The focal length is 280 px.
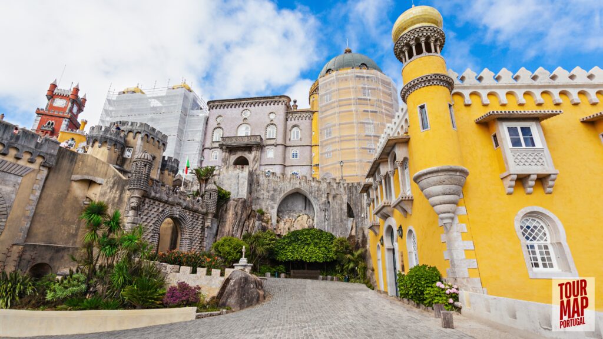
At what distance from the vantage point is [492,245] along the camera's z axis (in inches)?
370

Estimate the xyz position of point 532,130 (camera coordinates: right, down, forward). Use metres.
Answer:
(8.72, -1.48, 10.55)

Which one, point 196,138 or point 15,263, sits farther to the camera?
point 196,138

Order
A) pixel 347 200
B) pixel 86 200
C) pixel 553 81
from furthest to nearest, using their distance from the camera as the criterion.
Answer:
pixel 347 200 > pixel 86 200 > pixel 553 81

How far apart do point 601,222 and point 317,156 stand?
32034 mm

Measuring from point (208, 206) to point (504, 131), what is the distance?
2194 centimetres

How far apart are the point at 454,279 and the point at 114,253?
46.8ft

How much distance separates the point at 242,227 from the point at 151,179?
1072 cm

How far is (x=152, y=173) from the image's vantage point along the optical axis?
27891mm

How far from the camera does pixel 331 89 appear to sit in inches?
1608

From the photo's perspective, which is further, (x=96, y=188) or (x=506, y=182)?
(x=96, y=188)

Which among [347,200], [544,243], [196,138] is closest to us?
[544,243]

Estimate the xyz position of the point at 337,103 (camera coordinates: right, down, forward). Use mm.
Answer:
(5129, -9299, 39625)

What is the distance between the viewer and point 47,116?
55.7 meters

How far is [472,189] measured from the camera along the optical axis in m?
10.1

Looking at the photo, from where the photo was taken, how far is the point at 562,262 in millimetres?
9422

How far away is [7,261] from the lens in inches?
545

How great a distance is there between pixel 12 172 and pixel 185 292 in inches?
451

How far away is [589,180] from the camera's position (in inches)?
406

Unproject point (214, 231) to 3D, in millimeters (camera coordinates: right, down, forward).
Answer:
(-7936, 5585, 25391)

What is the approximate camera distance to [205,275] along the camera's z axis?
14.1m

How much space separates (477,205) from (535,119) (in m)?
4.24

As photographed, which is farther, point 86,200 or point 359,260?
point 359,260
